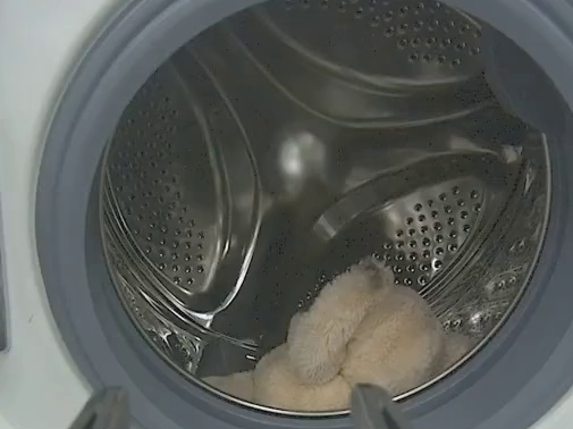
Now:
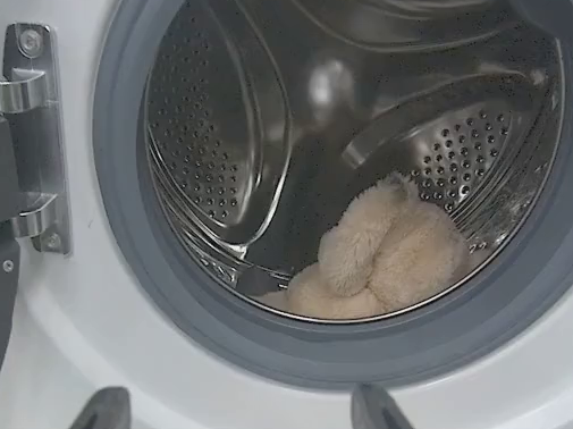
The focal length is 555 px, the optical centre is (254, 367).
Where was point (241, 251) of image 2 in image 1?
[207, 319]
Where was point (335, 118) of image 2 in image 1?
[306, 190]
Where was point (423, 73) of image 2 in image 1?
[397, 148]
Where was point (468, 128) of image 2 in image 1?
[440, 204]
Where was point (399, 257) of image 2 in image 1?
[374, 344]
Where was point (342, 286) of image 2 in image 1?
[313, 375]
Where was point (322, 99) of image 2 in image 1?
[293, 170]
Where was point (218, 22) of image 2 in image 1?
[186, 89]
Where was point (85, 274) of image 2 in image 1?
[24, 370]
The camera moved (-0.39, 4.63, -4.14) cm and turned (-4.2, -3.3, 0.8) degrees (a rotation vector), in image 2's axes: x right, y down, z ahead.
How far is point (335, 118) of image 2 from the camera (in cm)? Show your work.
Same point in image 1: (306, 190)
Lens distortion: small
Corrected for the turn = (306, 190) rotated by (4.2, 3.3, -0.8) degrees = (337, 142)
Shift in y = 142 - 118 = 24 px
Pixels from centre = 142 - 367 = -225 px
Depth = (focal length * move down - pixels from centre * move ahead) / shift = (555 * 4.63 - (-225) * (-4.14)) / 24 = (2569.65 - 931.5) / 24 = 1638.15 / 24 = 68.3 cm
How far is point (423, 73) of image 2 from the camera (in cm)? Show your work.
Same point in image 1: (397, 148)
Lens distortion: too large to triangulate
Depth: about 64.6 cm
